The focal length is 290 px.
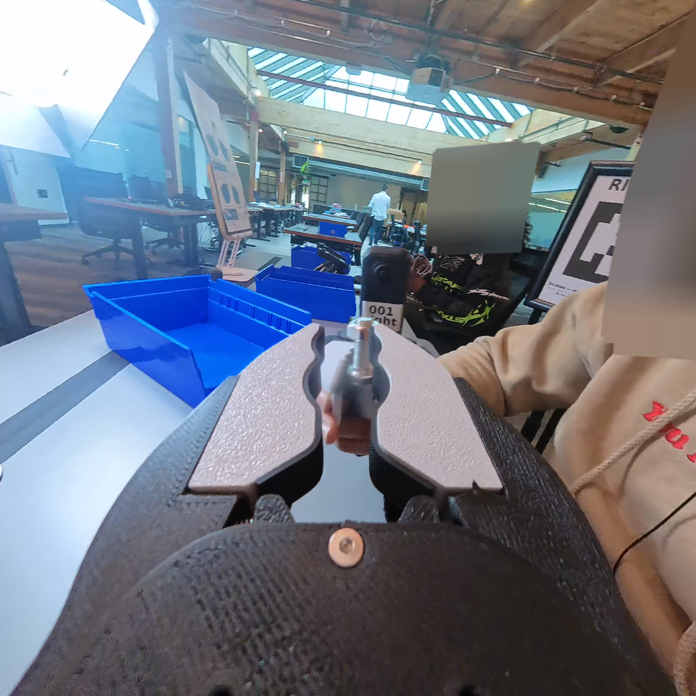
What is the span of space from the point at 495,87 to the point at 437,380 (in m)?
5.92

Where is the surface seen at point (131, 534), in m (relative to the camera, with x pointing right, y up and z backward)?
(-0.041, -0.035, -0.055)

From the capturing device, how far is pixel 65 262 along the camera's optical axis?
10.507 ft

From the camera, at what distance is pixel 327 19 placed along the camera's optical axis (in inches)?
149.74

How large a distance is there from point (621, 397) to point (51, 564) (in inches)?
19.95

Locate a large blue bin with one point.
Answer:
(169, 331)

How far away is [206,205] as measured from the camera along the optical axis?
3752 mm

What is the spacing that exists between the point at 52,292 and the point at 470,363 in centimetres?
338.3

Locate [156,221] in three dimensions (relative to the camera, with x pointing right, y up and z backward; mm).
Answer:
(-2201, 1453, -3348)

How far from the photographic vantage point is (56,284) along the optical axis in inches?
102.81

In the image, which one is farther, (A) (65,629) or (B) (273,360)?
(B) (273,360)

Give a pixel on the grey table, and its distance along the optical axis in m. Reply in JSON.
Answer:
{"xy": [75, 433], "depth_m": 0.325}

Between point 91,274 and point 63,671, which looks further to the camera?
point 91,274

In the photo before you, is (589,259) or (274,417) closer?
(274,417)

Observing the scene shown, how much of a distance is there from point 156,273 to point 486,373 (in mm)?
3847

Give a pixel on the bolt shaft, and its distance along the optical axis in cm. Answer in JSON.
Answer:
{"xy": [357, 357], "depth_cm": 16.0}

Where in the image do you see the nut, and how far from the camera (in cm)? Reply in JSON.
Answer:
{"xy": [359, 326], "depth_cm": 15.1}

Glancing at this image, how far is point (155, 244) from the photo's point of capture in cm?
431.6

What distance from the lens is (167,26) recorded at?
3863mm

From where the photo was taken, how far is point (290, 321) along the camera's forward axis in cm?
51.5

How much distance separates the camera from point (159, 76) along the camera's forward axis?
13.405 feet
